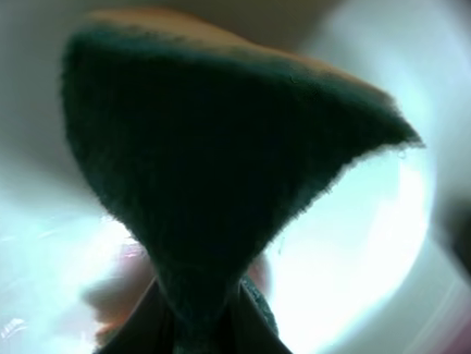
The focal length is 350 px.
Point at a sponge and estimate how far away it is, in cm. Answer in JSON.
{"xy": [221, 125], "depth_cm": 6.3}
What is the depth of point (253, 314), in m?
0.067
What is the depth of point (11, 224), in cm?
10.2
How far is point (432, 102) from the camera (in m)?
0.108
